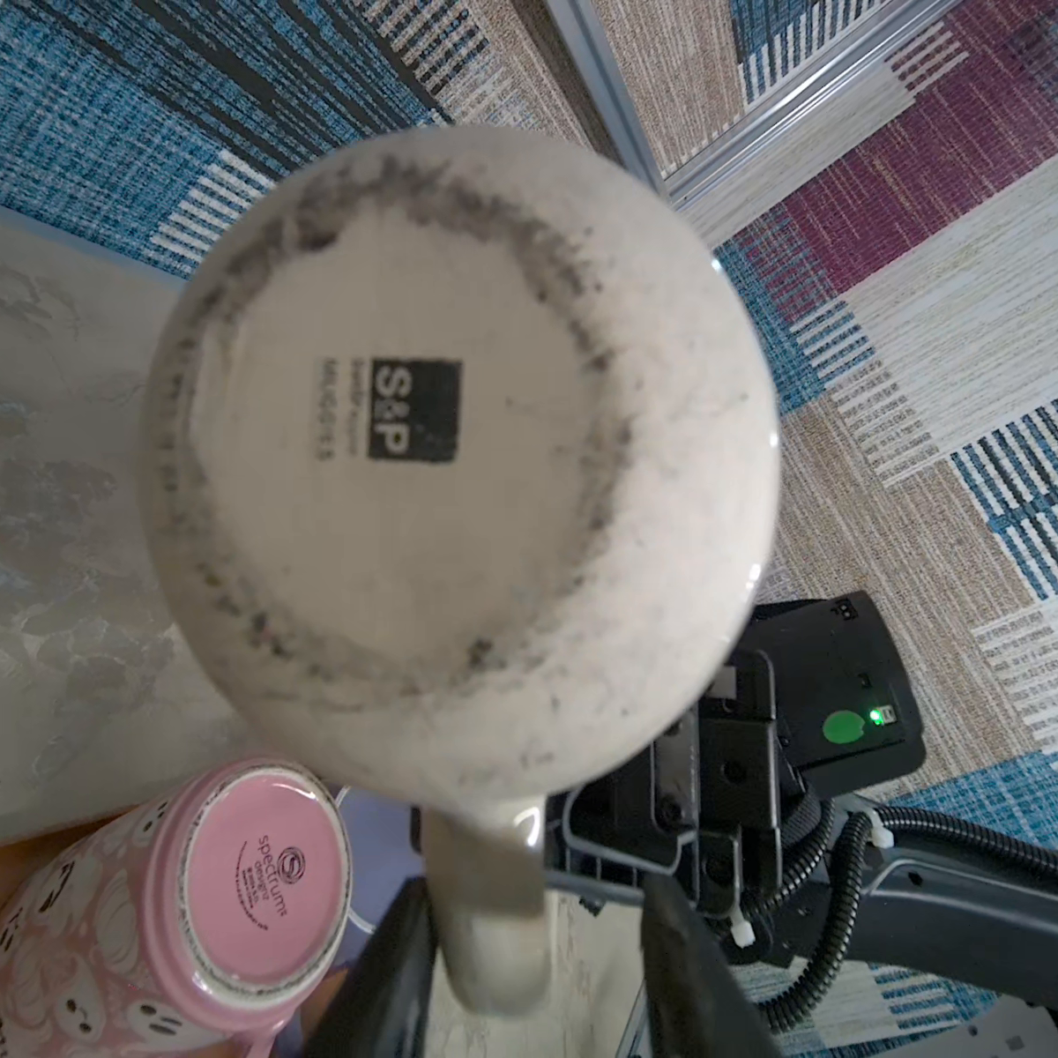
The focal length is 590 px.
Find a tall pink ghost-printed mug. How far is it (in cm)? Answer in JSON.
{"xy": [167, 942], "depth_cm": 18.7}
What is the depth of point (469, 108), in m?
0.54
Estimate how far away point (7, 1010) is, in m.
0.21
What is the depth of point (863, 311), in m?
0.66
